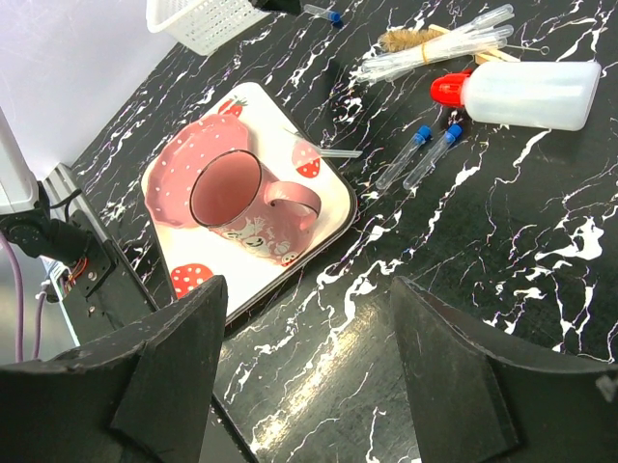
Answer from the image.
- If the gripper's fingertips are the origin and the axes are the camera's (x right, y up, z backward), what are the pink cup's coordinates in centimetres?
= (-4.2, 4.0, -21.4)
